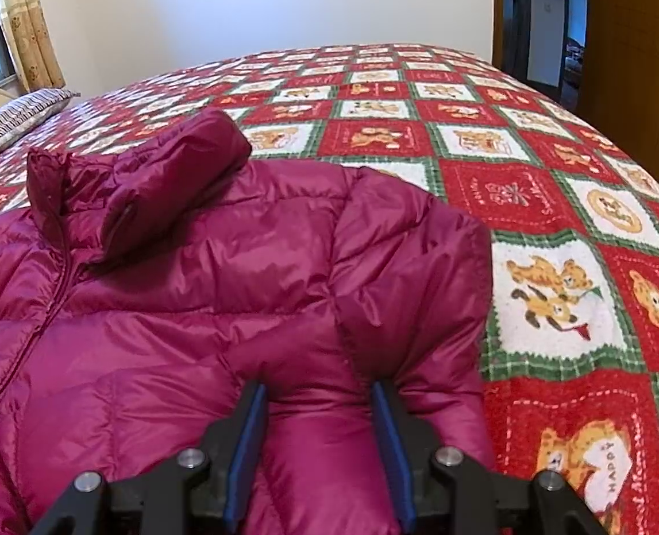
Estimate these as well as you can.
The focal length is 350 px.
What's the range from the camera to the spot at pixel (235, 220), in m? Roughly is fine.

About 0.16 m.

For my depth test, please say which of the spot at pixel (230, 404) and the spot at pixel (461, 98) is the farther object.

The spot at pixel (461, 98).

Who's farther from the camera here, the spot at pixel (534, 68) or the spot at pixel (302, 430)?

The spot at pixel (534, 68).

